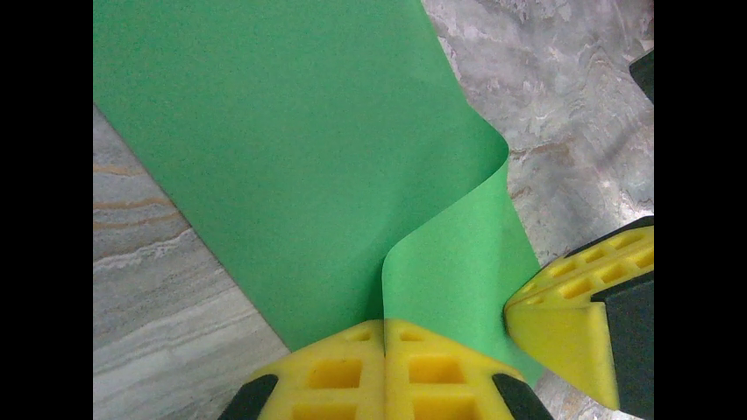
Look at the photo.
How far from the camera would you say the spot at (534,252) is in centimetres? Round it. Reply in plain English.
Estimated at 15 centimetres.
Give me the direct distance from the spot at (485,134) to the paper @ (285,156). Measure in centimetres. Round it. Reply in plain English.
Close to 7 centimetres.
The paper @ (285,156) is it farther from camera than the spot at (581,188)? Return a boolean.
False
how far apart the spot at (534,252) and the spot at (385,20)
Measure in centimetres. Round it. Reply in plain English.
approx 11 centimetres
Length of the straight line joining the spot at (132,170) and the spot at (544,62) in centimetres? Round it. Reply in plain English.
Straight line: 16 centimetres.
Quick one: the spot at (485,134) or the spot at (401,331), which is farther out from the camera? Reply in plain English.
The spot at (485,134) is the more distant one.
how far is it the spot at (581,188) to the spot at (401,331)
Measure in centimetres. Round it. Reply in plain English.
Best guess: 14 centimetres.
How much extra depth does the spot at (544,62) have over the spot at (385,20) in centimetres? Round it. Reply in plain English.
Roughly 5 centimetres farther from the camera.
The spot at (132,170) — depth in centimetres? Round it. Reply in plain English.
7 centimetres, roughly.
